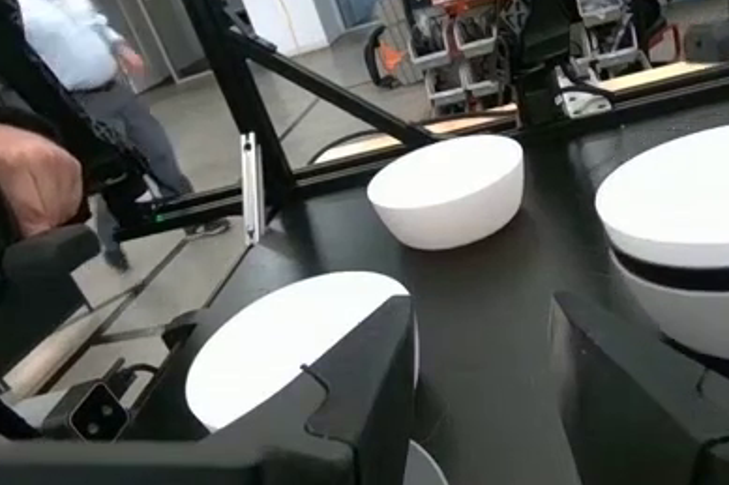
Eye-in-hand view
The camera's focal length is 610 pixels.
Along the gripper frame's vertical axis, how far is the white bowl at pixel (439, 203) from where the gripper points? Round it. 0.13 metres down.
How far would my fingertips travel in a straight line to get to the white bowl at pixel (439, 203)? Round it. 0.43 metres.
